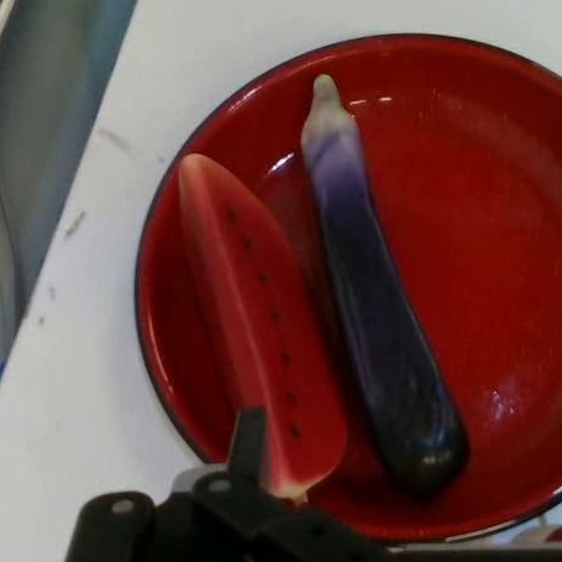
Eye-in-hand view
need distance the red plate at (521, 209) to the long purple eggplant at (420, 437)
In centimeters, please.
Estimated: 13.7 cm.
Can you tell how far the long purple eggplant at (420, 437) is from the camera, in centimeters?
31.3 cm from the camera.
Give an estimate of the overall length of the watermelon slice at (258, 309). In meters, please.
around 0.149 m
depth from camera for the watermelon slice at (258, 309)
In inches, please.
Its depth is about 12.2 in.
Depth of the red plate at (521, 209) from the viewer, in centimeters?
Roughly 37.8 cm.
